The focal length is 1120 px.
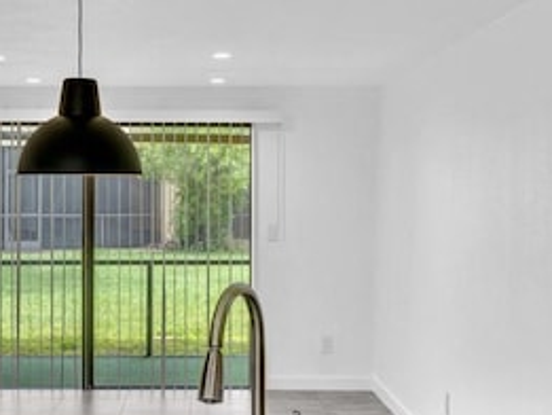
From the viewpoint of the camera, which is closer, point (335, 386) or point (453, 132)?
point (453, 132)

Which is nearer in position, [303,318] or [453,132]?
[453,132]

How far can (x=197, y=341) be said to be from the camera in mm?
8384

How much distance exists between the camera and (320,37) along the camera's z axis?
5772 millimetres

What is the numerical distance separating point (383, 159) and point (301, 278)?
1.09 meters

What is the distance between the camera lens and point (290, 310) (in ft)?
27.5

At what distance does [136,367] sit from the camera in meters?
8.35

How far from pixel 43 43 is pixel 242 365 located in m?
3.70

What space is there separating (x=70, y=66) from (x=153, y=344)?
97.2 inches

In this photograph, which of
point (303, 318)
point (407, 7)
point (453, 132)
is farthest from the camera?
point (303, 318)

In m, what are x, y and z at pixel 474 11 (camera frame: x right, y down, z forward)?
(0.85, -0.84, 4.86)

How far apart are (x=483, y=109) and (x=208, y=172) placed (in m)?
3.45

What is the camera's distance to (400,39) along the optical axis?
5.77 metres

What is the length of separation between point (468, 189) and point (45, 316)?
397 cm

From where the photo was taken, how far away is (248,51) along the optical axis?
633 cm

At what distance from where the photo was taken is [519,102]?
4.72 m

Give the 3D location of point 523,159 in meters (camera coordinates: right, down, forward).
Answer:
(1.01, -0.19, 4.63)

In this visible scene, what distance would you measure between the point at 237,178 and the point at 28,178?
5.10 ft

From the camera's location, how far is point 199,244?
332 inches

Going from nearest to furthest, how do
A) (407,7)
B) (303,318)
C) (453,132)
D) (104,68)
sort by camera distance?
(407,7) → (453,132) → (104,68) → (303,318)

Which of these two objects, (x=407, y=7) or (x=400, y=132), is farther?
(x=400, y=132)

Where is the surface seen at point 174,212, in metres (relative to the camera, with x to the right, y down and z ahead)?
(-0.76, 0.04, 8.39)

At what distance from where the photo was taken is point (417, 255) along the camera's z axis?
22.0ft
